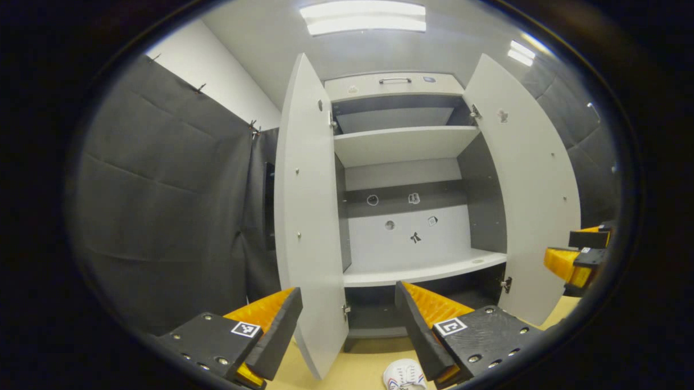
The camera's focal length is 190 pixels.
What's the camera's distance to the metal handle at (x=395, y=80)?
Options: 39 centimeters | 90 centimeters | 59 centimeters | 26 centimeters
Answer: 59 centimeters
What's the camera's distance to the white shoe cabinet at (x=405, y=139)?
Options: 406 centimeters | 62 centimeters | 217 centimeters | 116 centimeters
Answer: 62 centimeters
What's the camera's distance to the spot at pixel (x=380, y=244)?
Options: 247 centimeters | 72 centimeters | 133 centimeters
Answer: 72 centimeters
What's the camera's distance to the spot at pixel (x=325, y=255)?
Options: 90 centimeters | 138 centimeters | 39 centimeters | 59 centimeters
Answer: 39 centimeters
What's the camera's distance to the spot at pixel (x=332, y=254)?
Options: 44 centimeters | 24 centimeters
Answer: 44 centimeters
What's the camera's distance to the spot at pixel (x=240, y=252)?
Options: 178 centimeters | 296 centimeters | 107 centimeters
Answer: 107 centimeters
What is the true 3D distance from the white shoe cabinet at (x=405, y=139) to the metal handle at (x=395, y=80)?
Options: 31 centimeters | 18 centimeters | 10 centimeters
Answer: 31 centimeters
